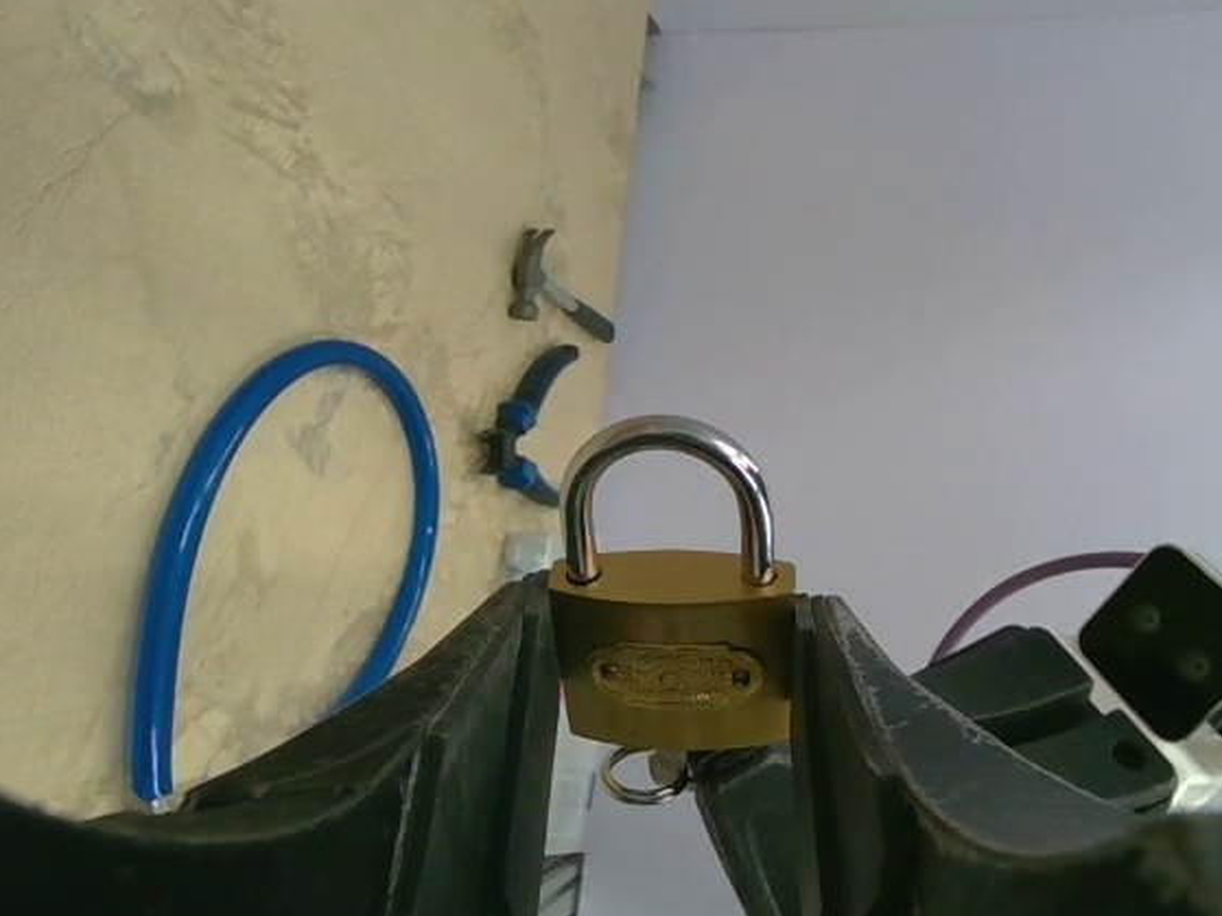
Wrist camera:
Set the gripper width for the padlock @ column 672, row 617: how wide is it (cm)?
4
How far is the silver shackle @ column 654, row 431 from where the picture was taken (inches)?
5
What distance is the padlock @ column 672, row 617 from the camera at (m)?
0.13
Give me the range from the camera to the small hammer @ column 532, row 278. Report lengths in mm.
605
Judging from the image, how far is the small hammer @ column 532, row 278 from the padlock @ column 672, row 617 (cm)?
51
